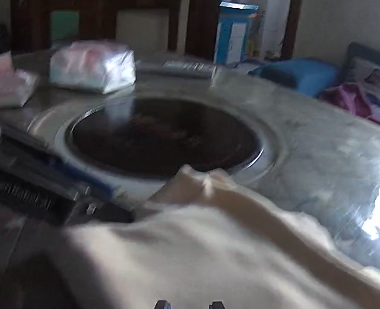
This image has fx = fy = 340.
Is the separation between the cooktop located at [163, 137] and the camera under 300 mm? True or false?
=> False.
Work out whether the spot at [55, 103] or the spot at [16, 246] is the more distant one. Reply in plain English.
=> Out of the spot at [55, 103] and the spot at [16, 246], the one further from the camera is the spot at [55, 103].
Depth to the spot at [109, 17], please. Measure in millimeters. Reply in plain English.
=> The picture puts the spot at [109, 17] at a depth of 2312 mm.
